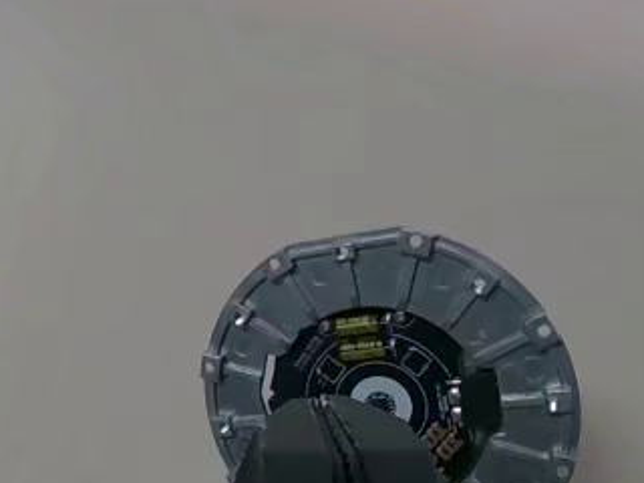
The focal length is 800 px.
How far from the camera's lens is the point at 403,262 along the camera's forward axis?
0.134 meters

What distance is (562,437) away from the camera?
128 mm

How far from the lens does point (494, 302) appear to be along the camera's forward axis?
0.133 metres

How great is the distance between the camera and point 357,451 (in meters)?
0.076

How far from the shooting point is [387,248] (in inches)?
5.29

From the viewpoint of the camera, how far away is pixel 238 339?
133 mm
